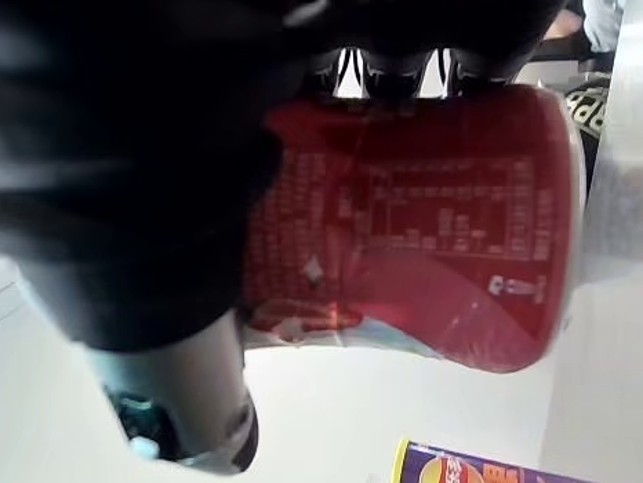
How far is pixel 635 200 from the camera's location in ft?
1.354

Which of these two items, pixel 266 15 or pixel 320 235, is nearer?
pixel 266 15

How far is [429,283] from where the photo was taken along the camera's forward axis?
8.8cm

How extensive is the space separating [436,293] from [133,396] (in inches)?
2.49

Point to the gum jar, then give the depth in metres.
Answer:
[422,224], 0.087 metres

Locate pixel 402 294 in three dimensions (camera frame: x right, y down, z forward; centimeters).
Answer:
(1.7, 1.1, 8.9)

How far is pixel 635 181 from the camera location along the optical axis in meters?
0.414

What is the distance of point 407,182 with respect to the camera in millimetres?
87

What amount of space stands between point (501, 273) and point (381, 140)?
0.037 meters

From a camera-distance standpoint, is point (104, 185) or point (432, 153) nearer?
point (104, 185)

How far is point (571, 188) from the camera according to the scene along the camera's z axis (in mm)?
83

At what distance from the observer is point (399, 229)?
0.288 ft

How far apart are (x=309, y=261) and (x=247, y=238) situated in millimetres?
16

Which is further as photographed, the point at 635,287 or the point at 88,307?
the point at 635,287

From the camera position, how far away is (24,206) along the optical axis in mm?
55

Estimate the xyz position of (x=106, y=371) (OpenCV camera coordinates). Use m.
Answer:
(-0.039, 0.024, 0.074)

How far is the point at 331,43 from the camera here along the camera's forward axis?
0.070 m

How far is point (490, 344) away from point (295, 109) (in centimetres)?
6.7
